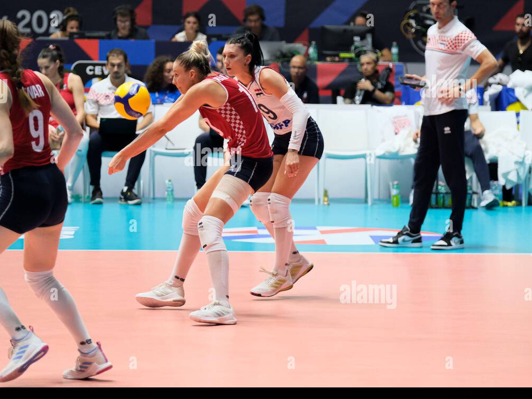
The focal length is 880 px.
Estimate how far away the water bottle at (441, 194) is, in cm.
1046.1
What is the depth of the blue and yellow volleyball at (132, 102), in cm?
615.6
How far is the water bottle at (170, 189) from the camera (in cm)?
1096.9
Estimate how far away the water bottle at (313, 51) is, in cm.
1219.5
